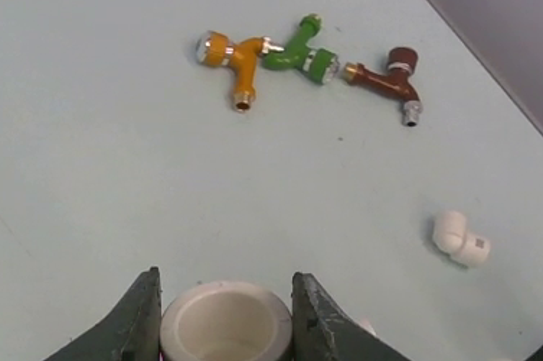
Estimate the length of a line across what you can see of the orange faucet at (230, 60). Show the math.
Actual span ≈ 7.5 cm
Opposite edges: (197, 42), (253, 74)
Apparent span = √((253 − 197)² + (74 − 42)²) = 64 px
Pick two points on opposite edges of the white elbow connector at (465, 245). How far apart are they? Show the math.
Actual span ≈ 6.9 cm
Opposite edges: (436, 217), (482, 262)
Apparent span = √((482 − 436)² + (262 − 217)²) = 64 px
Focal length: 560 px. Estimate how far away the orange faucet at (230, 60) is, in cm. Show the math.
Depth = focal length × actual span / apparent span = 560 × 7.5 / 64 = 65.6 cm
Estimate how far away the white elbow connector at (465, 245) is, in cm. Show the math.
Depth = focal length × actual span / apparent span = 560 × 6.9 / 64 = 60.4 cm
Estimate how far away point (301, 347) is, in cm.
11.8
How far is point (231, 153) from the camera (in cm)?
63.1
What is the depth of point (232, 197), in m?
0.608
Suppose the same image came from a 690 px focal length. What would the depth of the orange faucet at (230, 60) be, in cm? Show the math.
Depth = focal length × actual span / apparent span = 690 × 7.5 / 64 = 80.9 cm
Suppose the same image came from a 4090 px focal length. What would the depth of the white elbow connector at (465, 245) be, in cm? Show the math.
Depth = focal length × actual span / apparent span = 4090 × 6.9 / 64 = 441.0 cm
